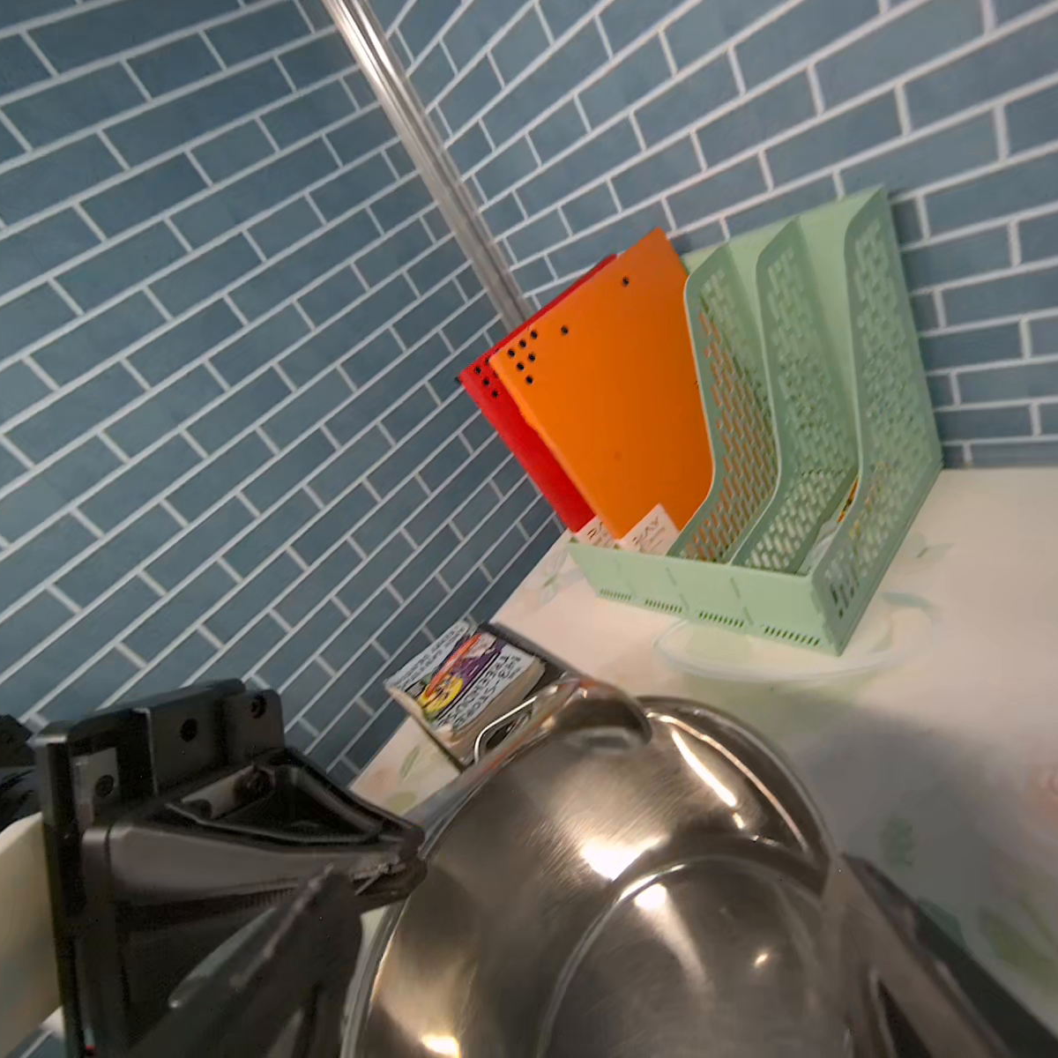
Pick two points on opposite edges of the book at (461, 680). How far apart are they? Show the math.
True size ≈ 13.4 cm
Edges: (424, 726), (499, 636)
Apparent size = sqrt((499 - 424)^2 + (726 - 636)^2) = 117 px
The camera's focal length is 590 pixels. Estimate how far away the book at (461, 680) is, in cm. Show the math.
Distance from the camera = focal length * true size / apparent size = 590 * 13.4 / 117 = 67.6 cm
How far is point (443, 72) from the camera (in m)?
0.728
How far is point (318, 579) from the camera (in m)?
0.783
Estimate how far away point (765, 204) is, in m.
0.591
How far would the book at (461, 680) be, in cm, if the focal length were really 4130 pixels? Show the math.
Distance from the camera = focal length * true size / apparent size = 4130 * 13.4 / 117 = 473.0 cm
